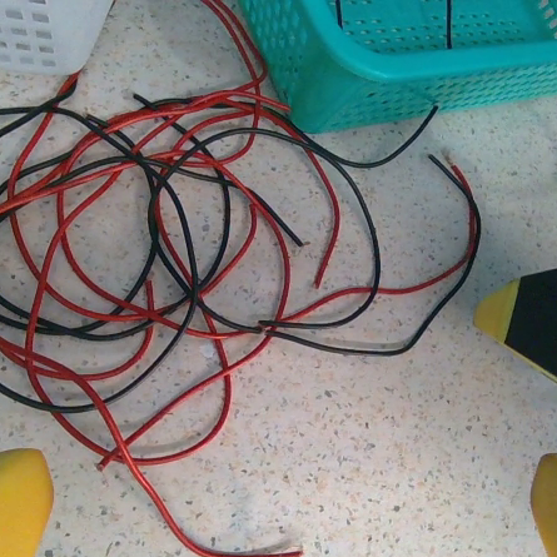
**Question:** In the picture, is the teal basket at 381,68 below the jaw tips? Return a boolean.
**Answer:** False.

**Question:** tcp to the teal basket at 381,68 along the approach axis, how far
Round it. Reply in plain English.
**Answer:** Moving straight along its axis, the tool tip reaches the level of the teal basket at 381,68 after 0.17 m.

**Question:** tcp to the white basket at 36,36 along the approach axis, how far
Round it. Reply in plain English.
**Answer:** Moving straight along its axis, the tool tip reaches the level of the white basket at 36,36 after 0.19 m.

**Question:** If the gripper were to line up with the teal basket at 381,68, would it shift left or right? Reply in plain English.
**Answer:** With the gripper as reference, the teal basket at 381,68 sits to the right.

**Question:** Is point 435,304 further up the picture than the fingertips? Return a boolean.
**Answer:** True.

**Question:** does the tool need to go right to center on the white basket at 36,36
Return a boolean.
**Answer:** False

